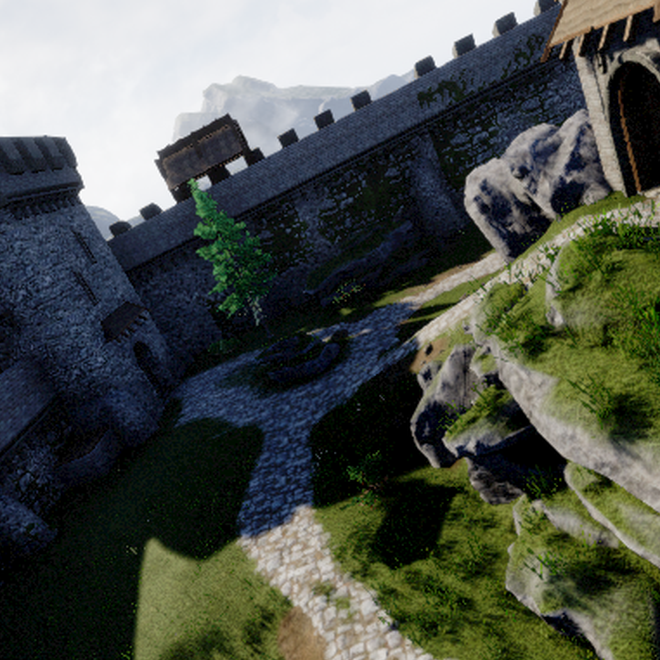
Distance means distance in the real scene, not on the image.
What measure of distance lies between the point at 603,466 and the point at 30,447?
26.5 m

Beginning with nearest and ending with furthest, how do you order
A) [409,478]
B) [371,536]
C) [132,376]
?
1. [371,536]
2. [409,478]
3. [132,376]

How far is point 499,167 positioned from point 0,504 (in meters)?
24.7

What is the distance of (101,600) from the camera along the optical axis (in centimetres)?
1817

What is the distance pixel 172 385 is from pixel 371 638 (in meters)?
28.1

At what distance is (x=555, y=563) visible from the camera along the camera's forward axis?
34.7 feet

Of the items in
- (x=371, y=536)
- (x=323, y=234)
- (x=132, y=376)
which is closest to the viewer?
(x=371, y=536)

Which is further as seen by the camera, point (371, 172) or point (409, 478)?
point (371, 172)

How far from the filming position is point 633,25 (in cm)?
1329

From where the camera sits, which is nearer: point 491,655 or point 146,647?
point 491,655

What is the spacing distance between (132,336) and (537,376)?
29.3 m

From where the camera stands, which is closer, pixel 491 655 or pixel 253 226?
pixel 491 655

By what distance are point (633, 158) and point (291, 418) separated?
48.6 feet

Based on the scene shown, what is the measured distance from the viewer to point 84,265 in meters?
32.5

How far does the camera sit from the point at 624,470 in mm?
8055

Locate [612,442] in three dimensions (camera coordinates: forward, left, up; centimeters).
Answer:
(826, -407, -167)

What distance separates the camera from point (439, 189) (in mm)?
40219

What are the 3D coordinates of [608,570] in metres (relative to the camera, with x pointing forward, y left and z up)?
(10.00, -4.98, -4.36)

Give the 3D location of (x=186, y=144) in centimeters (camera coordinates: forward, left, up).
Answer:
(4125, 1069, 1341)

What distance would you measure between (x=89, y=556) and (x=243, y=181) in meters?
27.6

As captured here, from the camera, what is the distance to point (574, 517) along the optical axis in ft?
36.2

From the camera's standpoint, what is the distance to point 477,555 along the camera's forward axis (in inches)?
475

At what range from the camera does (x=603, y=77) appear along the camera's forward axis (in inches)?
671
